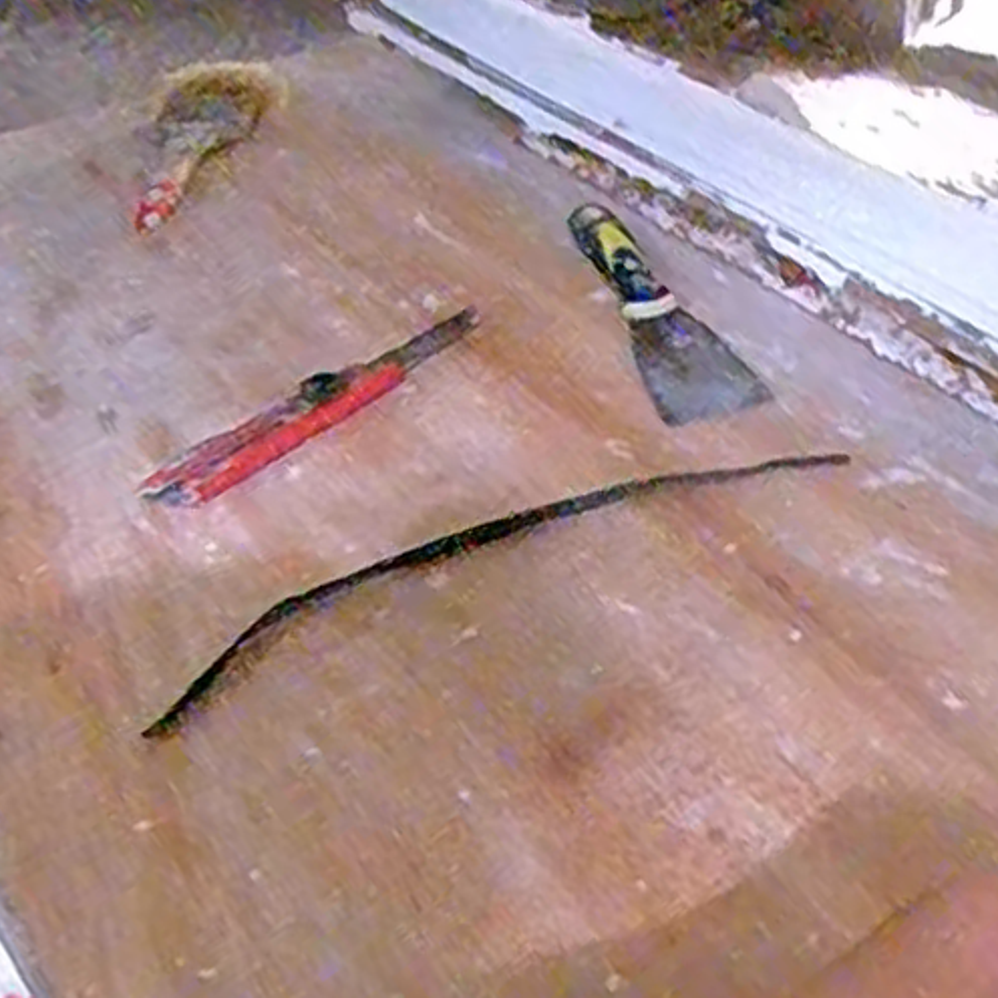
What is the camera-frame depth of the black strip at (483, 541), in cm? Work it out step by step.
Opposite edges: (145, 727), (838, 452)
True span parallel to the image plane ~ 32.8 cm
Apparent span = sqrt((838 - 145)**2 + (727 - 452)**2) = 746 px
Focal length ~ 1250 px
Depth = focal length * true span / apparent span = 1250 * 32.8 / 746 = 55.0 cm
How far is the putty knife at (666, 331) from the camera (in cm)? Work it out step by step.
Opposite edges: (574, 207), (751, 408)
True span parallel to the image plane ~ 14.7 cm
Apparent span = sqrt((751 - 574)**2 + (408 - 207)**2) = 268 px
Depth = focal length * true span / apparent span = 1250 * 14.7 / 268 = 68.6 cm
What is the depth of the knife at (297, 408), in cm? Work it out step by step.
Opposite edges: (153, 502), (475, 308)
True span parallel to the image plane ~ 18.9 cm
Apparent span = sqrt((475 - 153)**2 + (502 - 308)**2) = 376 px
Depth = focal length * true span / apparent span = 1250 * 18.9 / 376 = 62.8 cm
